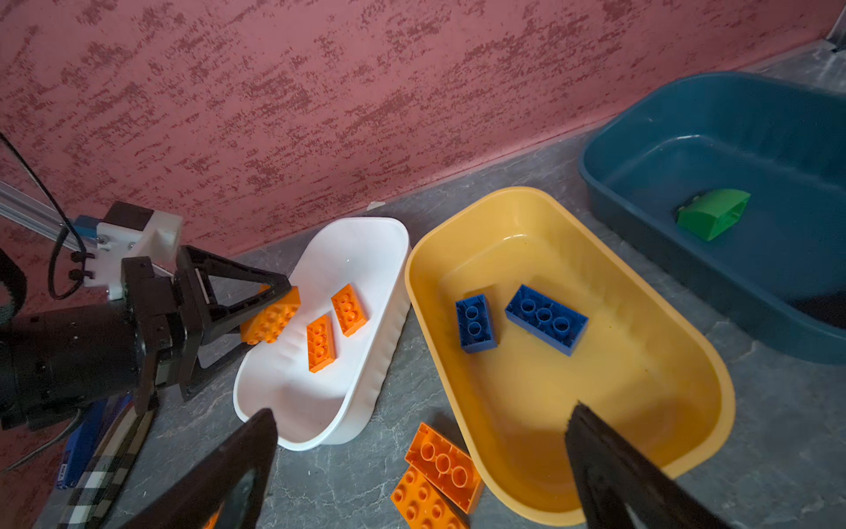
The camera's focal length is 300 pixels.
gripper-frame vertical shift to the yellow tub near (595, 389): 4 in down.
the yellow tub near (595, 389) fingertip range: 8 in.
